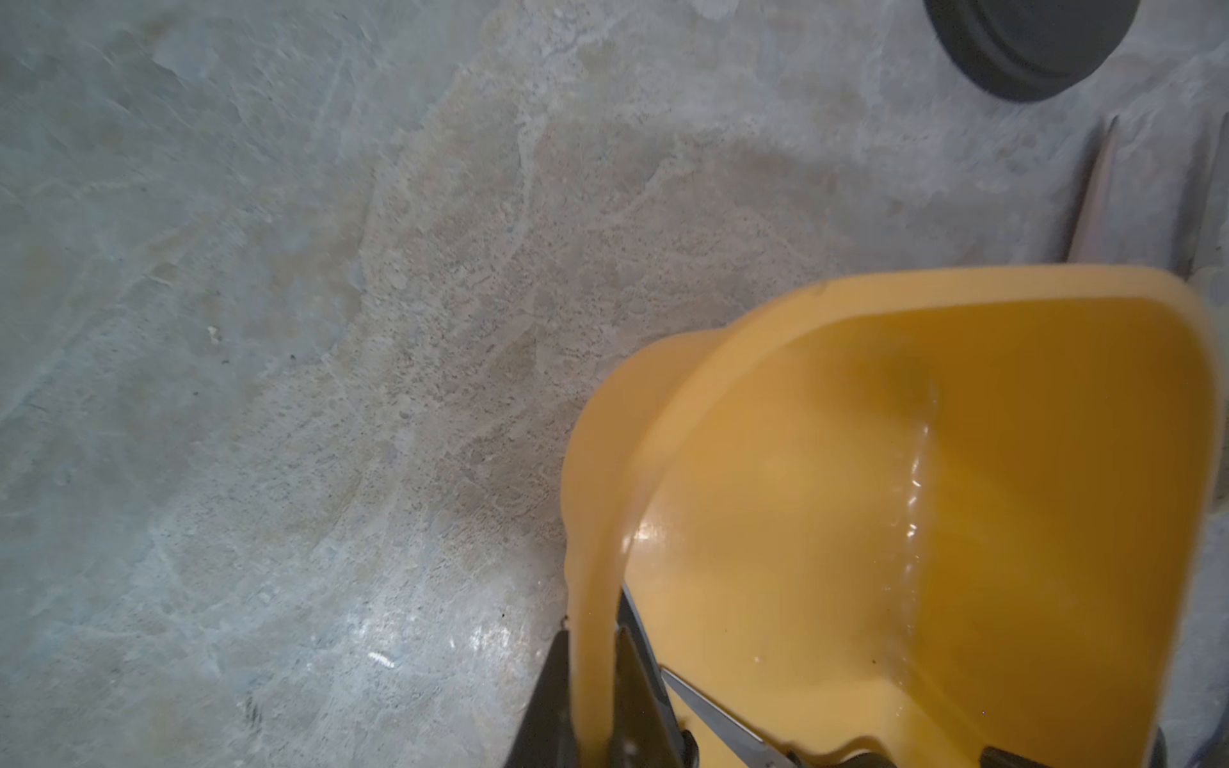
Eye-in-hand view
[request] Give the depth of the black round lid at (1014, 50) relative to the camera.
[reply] It's 6.9 in away.
